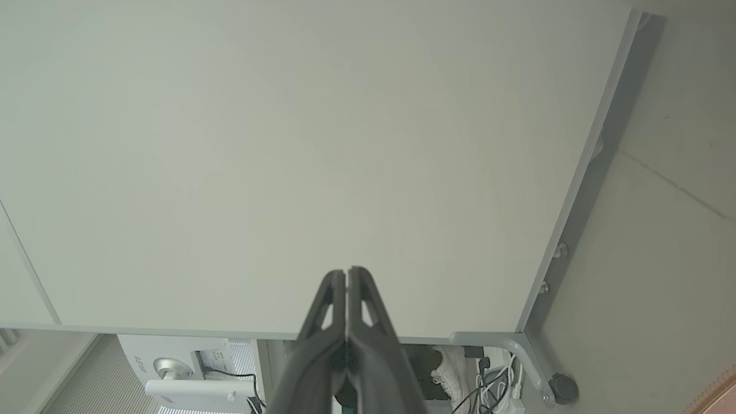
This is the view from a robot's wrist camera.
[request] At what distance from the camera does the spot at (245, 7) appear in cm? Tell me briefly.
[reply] The spot at (245, 7) sits 56.5 cm from the camera.
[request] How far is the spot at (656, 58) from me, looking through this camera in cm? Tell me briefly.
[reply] The spot at (656, 58) sits 63.7 cm from the camera.
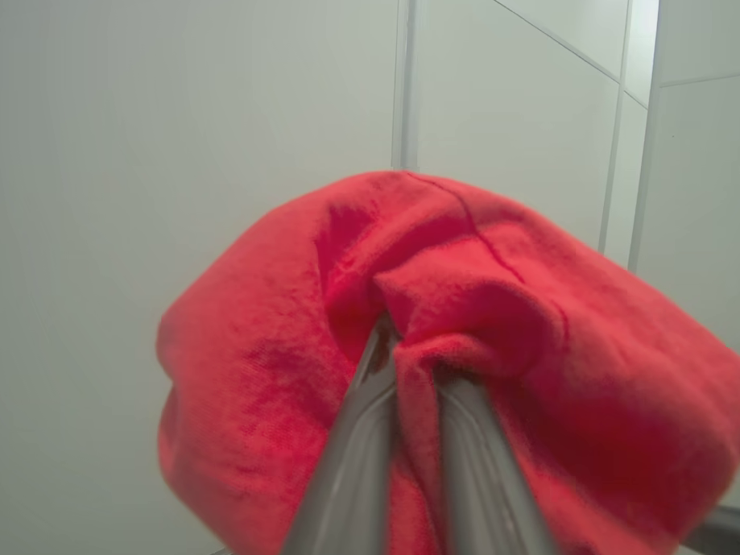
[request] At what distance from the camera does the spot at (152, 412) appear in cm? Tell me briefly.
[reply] The spot at (152, 412) sits 60.5 cm from the camera.
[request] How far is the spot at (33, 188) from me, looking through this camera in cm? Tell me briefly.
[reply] The spot at (33, 188) sits 47.9 cm from the camera.
